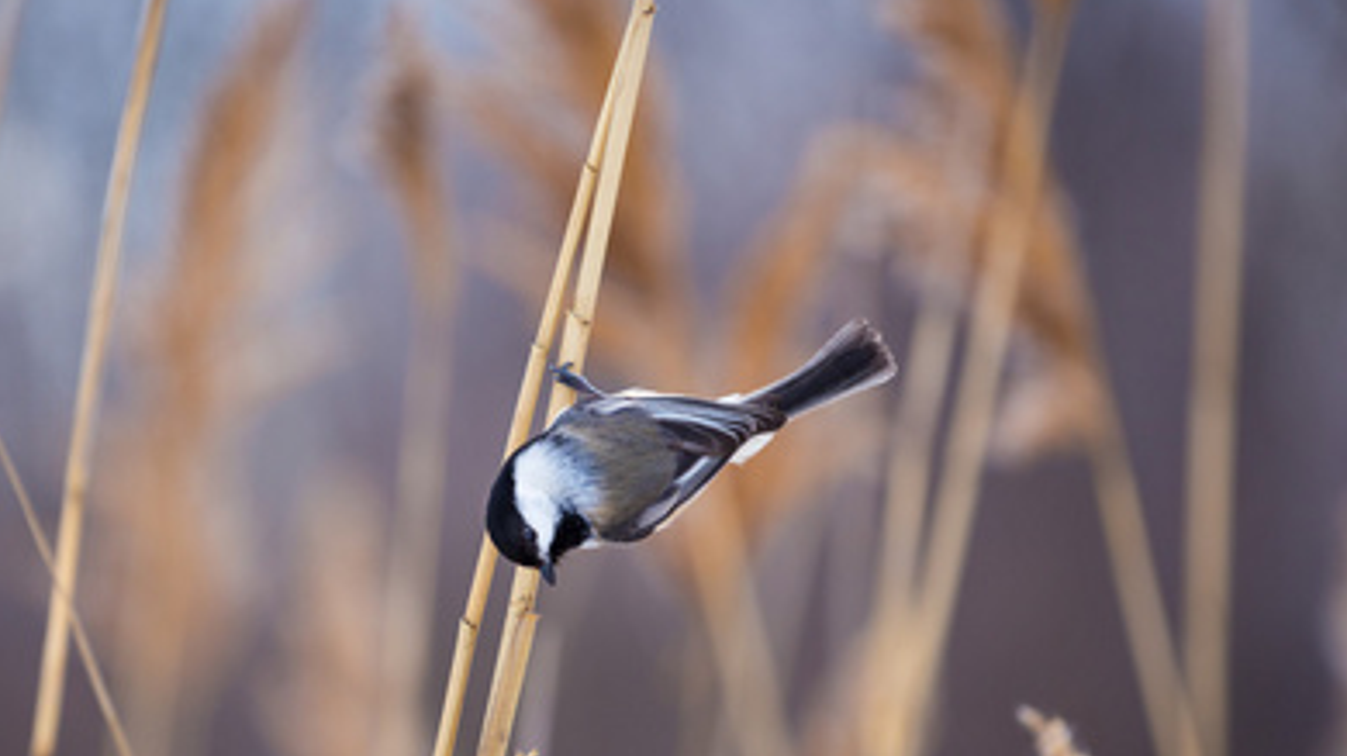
If you stretched a string from the chickadee at pixel [654, 453] straight to the thin dry stem at pixel [512, 443], how long would it be? Measure in cm. Answer in a sentence. It comes to 6.2 cm.
For a two-finger grasp, how wide is the chickadee? Measure in cm. Tell me briefly. The chickadee: about 5.4 cm.
Measure longest side of the chickadee. Measure in cm. Answer in a sentence. I'd say 12.9 cm.
